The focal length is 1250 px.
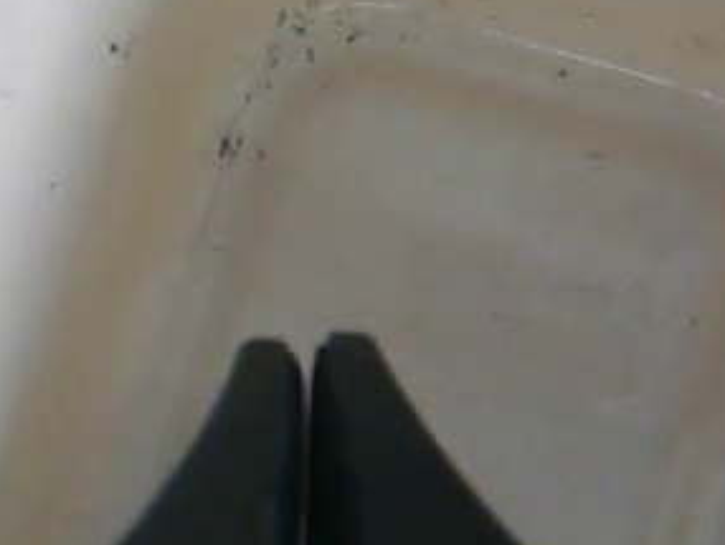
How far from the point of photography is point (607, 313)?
28.9 centimetres

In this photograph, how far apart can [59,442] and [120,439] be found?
15 millimetres

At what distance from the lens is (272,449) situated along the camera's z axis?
3.76 inches

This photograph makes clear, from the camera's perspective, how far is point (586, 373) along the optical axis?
0.289 metres

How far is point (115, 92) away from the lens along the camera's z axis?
0.250 metres

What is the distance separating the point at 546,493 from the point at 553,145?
7.8cm

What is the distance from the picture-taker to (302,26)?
0.973 feet

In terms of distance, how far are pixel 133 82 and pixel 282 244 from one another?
0.060 m

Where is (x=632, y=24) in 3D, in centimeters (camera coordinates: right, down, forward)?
(6.1, -5.6, 28.0)

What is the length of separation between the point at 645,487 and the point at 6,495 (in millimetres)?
138

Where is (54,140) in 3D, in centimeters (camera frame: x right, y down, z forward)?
(-5.8, -2.4, 23.0)

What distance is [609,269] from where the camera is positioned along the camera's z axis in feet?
0.948

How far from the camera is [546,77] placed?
292 millimetres

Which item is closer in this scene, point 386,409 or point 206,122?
point 386,409

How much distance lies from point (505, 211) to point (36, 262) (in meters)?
0.109

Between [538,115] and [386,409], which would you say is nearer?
[386,409]

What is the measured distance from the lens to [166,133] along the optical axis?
29.2cm

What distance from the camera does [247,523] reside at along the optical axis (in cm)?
8.6

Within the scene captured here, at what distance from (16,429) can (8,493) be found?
0.057ft

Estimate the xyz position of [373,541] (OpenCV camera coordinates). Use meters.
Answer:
(0.001, 0.017, 0.085)
